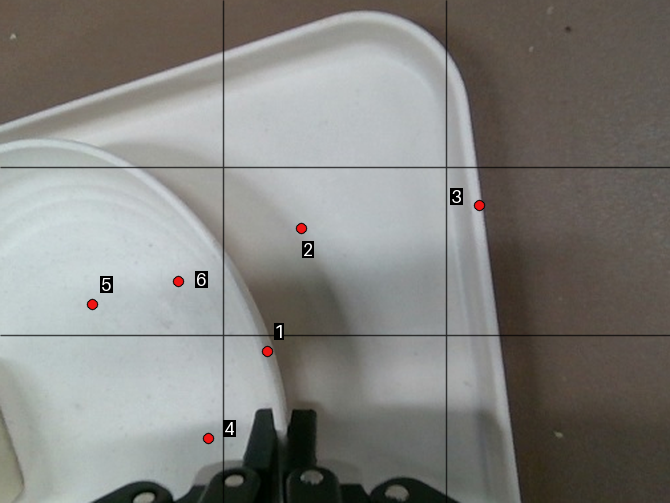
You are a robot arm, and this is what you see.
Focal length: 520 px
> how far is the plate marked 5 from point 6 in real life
4.0 centimetres
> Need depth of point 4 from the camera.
17.5 centimetres
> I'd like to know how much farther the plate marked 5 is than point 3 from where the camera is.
4.4 centimetres
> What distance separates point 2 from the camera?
16.7 centimetres
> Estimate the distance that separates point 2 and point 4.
7.9 centimetres
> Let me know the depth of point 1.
15.4 centimetres
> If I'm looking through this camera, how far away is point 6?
17.6 centimetres
